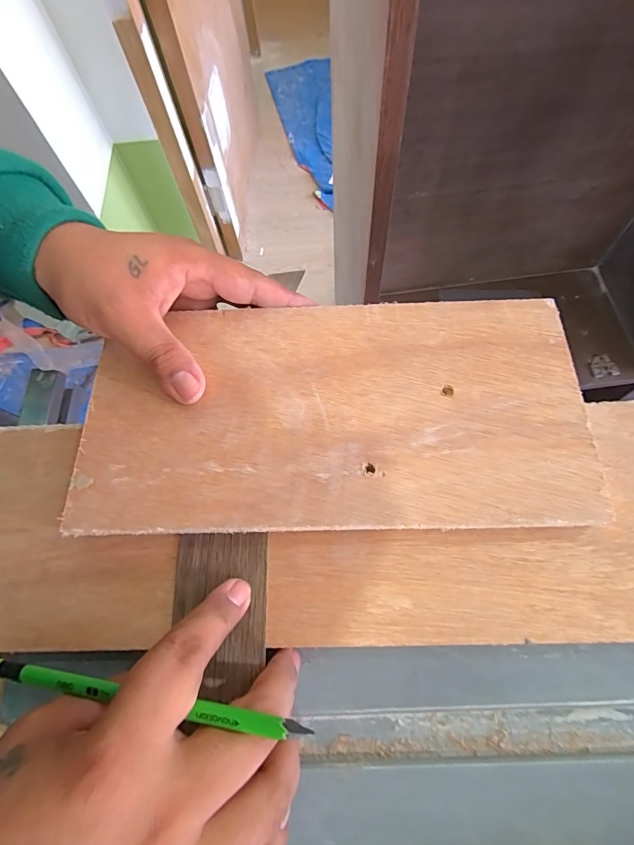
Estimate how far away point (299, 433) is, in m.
0.228
